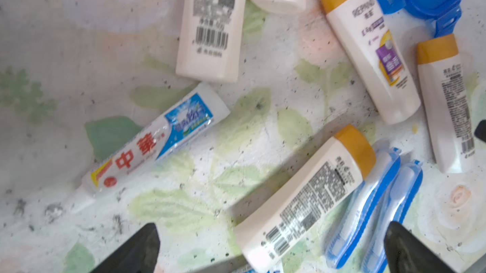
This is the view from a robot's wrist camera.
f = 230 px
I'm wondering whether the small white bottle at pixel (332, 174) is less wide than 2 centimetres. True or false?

false

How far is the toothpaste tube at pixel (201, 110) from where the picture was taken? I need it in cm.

Approximately 15.4 centimetres.

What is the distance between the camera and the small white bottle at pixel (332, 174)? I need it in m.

Around 0.175 metres.

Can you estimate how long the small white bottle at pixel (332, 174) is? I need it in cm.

12.0 centimetres end to end.

